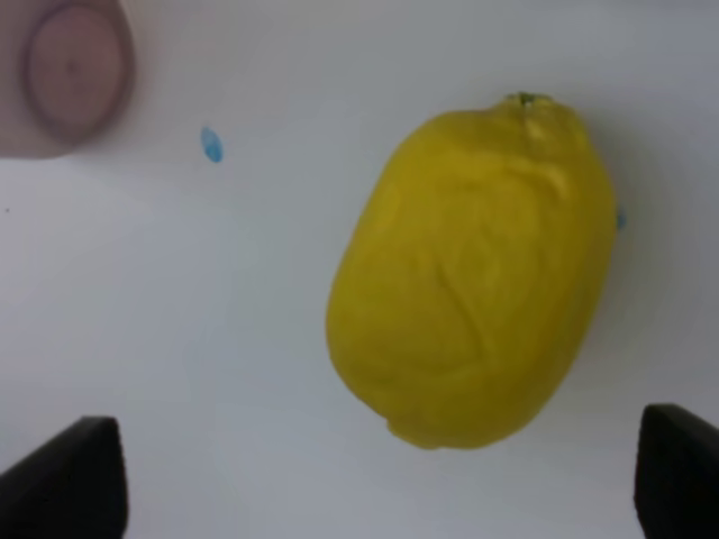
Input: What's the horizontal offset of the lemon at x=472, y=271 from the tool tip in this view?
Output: 0.020 m right
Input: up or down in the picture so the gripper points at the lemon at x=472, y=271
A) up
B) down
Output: A) up
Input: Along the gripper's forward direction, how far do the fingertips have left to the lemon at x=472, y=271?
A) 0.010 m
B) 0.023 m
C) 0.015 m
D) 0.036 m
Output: D) 0.036 m
